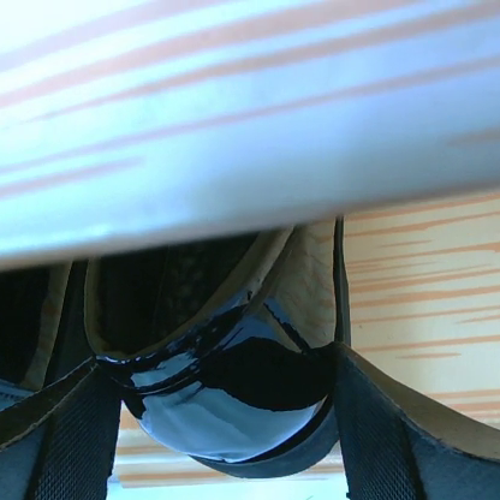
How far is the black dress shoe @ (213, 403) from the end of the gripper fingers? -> ~3.1 cm.
